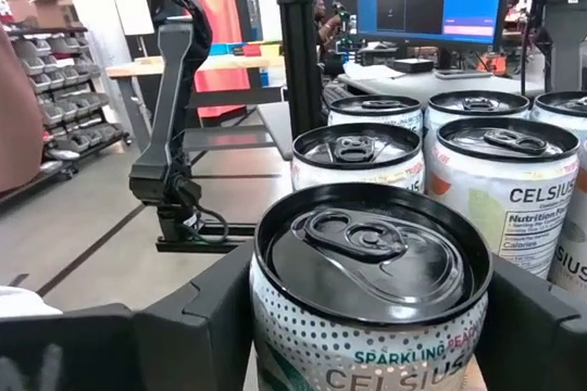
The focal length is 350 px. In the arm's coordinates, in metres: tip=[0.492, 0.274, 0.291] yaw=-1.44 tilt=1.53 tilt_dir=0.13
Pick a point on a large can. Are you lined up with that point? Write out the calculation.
Large can: at (503, 161)
Spot straight below the gripper: (361, 257)
Offset right in the image ≈ 0.054 m
Offset up in the image ≈ 0.026 m
Image right, in the arm's axes = (cos(yaw), sin(yaw)) = (cos(-1.44), sin(-1.44)) = (0.130, -0.991)
Image up, in the arm's axes = (-sin(yaw), cos(yaw)) = (0.991, 0.130)
Move = offset right × image right + offset up × image up = 0.054 × (0.130, -0.991) + 0.026 × (0.991, 0.130) = (0.033, -0.050) m
Target = tip + move = (0.492, 0.274) + (0.033, -0.050) = (0.525, 0.224) m
Length of the move = √(0.033² + (-0.050)²) = 0.060 m
Lined up (within 0.02 m)? 0.060 ≥ 0.02, so no
